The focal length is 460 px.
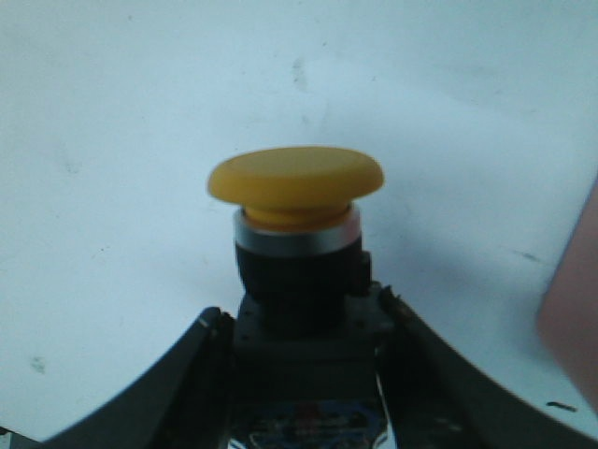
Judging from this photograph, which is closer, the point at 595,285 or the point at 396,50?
the point at 595,285

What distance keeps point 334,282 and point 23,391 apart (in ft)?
0.819

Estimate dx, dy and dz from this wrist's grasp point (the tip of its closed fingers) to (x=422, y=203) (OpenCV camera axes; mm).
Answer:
(61, -37, 118)

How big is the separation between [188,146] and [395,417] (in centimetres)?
19.8

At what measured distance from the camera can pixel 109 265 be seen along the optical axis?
0.827ft

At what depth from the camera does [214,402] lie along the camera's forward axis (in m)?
0.073

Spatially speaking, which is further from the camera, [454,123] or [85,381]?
[85,381]

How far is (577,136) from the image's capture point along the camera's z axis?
0.223 metres

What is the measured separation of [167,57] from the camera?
0.774ft

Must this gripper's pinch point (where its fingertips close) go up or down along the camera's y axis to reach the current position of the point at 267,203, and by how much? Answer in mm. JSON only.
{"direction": "up", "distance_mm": 34}

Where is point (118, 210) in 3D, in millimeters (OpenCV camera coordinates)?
(-95, -2, 248)

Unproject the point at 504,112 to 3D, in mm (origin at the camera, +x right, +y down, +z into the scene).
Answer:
(101, -49, 225)

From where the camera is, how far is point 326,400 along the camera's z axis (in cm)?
9.8

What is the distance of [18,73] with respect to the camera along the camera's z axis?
24.3cm

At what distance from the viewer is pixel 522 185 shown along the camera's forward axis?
0.750 ft

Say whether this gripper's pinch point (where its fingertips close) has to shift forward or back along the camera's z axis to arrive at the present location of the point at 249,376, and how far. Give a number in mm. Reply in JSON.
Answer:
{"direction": "back", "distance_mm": 20}

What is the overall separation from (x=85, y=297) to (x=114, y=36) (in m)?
0.140

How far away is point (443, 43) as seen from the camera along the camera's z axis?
0.224 meters

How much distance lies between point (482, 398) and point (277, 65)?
19.4cm

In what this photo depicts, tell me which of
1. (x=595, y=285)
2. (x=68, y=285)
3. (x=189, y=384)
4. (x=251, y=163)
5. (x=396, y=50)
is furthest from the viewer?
(x=68, y=285)

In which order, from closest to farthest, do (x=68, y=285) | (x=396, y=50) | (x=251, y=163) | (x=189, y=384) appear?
1. (x=189, y=384)
2. (x=251, y=163)
3. (x=396, y=50)
4. (x=68, y=285)

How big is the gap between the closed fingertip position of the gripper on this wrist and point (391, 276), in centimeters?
13.2

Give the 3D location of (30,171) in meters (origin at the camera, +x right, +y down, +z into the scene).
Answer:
(-0.143, -0.022, 0.249)

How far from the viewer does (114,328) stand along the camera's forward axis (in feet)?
0.842

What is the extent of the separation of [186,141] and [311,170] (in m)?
0.157

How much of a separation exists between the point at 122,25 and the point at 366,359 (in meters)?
0.214

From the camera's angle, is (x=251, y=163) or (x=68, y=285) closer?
(x=251, y=163)
